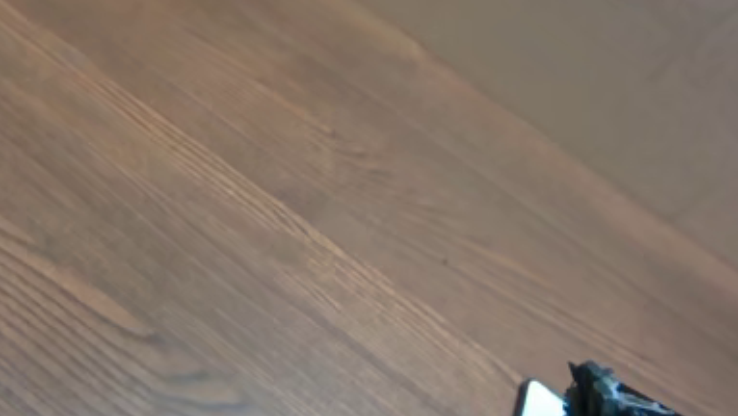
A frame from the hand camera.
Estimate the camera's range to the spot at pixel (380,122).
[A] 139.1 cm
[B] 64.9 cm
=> B
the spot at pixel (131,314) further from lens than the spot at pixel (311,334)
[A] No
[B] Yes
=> A
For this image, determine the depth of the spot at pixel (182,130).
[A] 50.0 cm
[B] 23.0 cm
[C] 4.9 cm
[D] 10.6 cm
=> A
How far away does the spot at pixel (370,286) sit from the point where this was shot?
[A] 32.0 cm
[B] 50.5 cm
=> B
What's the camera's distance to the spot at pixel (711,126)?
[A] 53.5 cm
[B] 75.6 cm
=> B
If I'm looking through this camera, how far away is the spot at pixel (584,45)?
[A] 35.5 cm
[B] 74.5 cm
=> B
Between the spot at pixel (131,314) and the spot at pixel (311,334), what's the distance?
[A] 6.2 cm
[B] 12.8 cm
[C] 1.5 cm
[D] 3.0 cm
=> B
